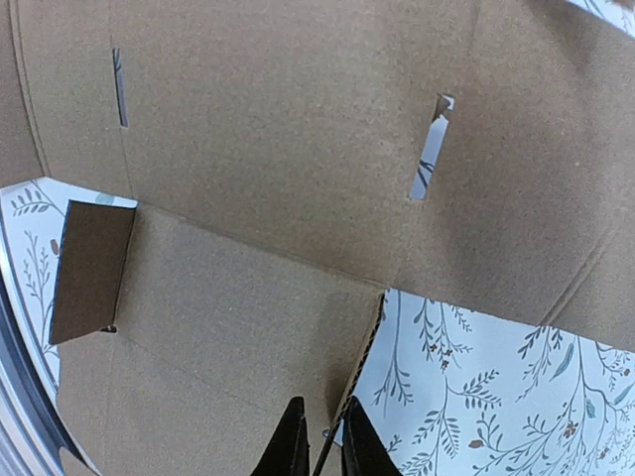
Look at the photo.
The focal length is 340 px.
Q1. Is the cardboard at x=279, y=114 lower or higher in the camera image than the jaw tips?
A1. higher

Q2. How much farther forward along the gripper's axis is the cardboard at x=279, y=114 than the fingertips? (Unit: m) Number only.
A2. 0.040

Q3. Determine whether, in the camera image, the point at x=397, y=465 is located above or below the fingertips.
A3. below

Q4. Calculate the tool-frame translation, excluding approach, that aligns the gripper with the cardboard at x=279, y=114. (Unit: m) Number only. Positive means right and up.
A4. -0.013, 0.080

